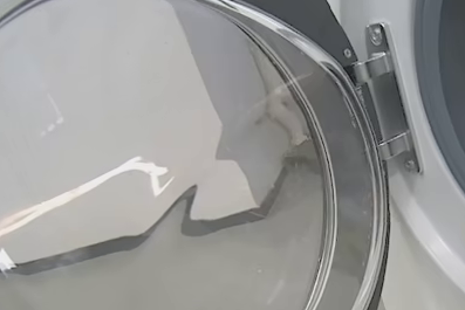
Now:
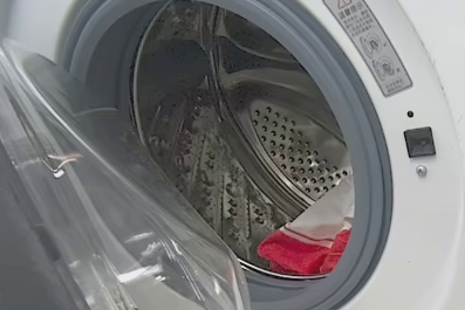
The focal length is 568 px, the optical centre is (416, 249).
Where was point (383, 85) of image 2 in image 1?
out of view
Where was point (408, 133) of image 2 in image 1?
out of view
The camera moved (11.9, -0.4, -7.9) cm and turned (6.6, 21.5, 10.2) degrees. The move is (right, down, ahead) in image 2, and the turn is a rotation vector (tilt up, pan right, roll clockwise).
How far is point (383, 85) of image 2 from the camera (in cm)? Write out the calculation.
Same point in image 1: out of view, so can't triangulate
Depth: about 39.7 cm
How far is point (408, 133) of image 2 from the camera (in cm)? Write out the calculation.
Same point in image 1: out of view, so can't triangulate
Depth: about 40.8 cm
